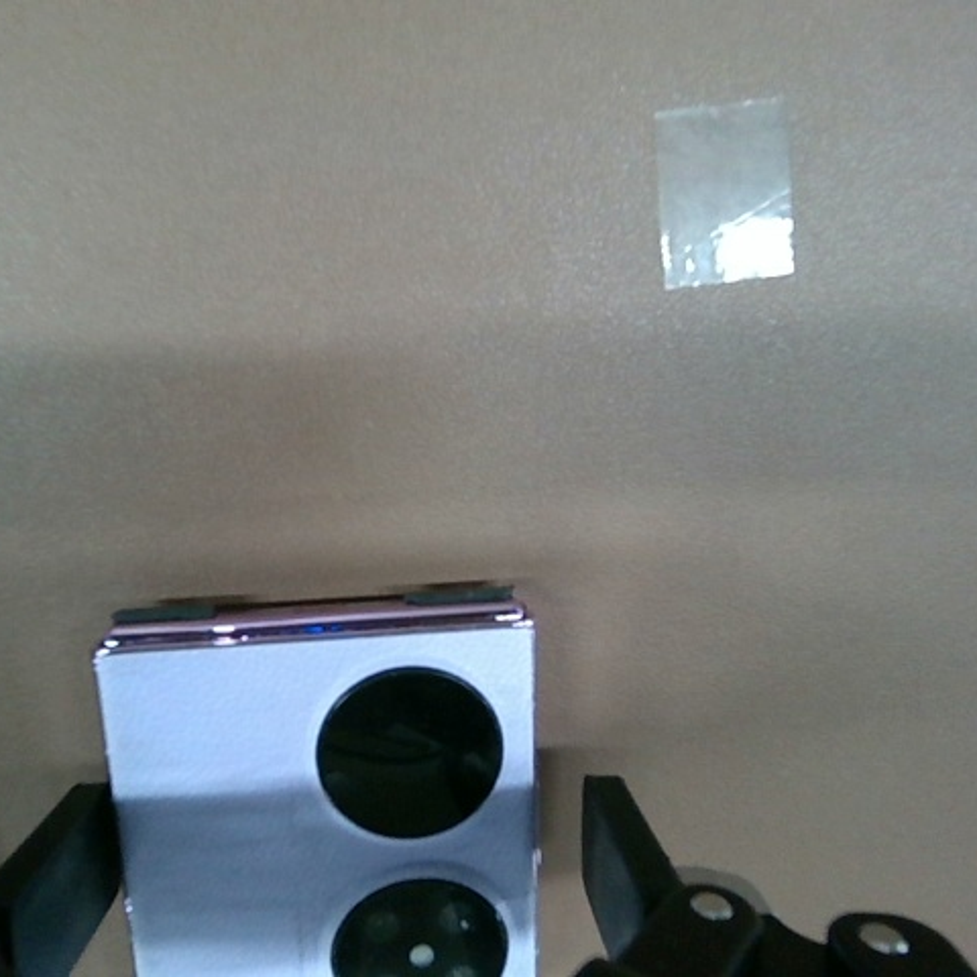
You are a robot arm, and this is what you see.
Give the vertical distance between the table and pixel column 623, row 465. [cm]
0.0 cm
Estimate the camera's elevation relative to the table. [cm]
14.0 cm
